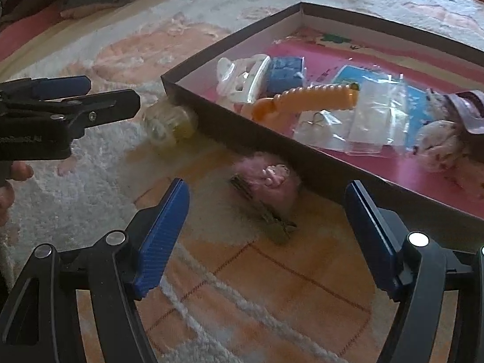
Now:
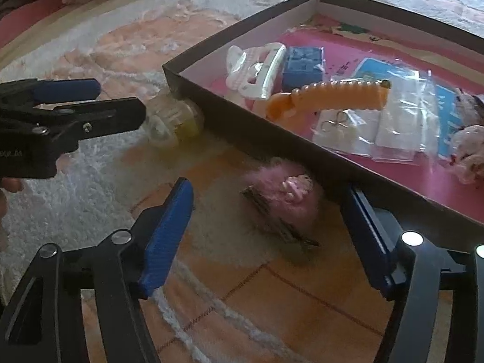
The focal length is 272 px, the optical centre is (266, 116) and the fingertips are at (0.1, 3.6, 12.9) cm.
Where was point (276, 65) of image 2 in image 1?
[261, 74]
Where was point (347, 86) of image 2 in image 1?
[321, 90]
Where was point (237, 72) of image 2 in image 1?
[226, 81]
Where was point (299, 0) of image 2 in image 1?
[285, 13]
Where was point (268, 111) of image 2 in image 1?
[253, 114]
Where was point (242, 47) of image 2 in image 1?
[231, 59]
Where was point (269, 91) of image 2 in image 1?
[255, 96]
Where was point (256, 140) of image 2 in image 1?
[243, 139]
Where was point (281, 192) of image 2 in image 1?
[261, 178]
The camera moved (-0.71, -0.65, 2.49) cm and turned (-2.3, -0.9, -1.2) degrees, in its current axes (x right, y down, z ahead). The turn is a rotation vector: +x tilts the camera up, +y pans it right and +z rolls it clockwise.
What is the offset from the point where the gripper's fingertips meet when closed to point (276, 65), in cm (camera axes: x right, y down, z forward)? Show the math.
Match in image 1: (261, 74)
Lens distortion: small
Without the rotation = (261, 74) rotated by (2.3, 0.9, 1.2) degrees = (266, 63)
Disparity in x = 266 - 276 = -10 px
Pixels from centre = 266 - 266 = 0 px
Depth = (focal length * move right - pixels from centre * move ahead) / disparity = (272 * (-0.71) - 0 * 2.49) / (-10) = (-193.12 - 0) / (-10) = -193.12 / (-10) = 19.3 cm
Right of the camera = (x - centre x) * depth / focal length = (276 - 266) * 19.3 / 272 = 0.7 cm
Down from the camera = (y - centre y) * depth / focal length = (65 - 116) * 19.3 / 272 = -3.6 cm
From the fingertips = (right, down, depth) - fingertips = (0.7, -3.6, 19.3) - (0.1, 3.6, 12.9) = (0.6, -7.2, 6.4) cm
Between the fingers? no
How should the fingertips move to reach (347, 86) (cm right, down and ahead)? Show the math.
Match in image 1: (321, 90)
Lens distortion: small
Without the rotation = (321, 90) rotated by (2.3, 0.9, 1.2) degrees = (326, 80)
Disparity in x = 326 - 347 = -21 px
Pixels from centre = 326 - 266 = 60 px
Depth = (focal length * move right - pixels from centre * move ahead) / disparity = (272 * (-0.71) - 60 * 2.49) / (-21) = (-193.12 - 149.4) / (-21) = -342.52 / (-21) = 16.3 cm
Right of the camera ≈ 5.1 cm
Down from the camera ≈ -1.8 cm
From the fingertips = (right, down, depth) - fingertips = (5.1, -1.8, 16.3) - (0.1, 3.6, 12.9) = (5.0, -5.4, 3.4) cm
Between the fingers? no
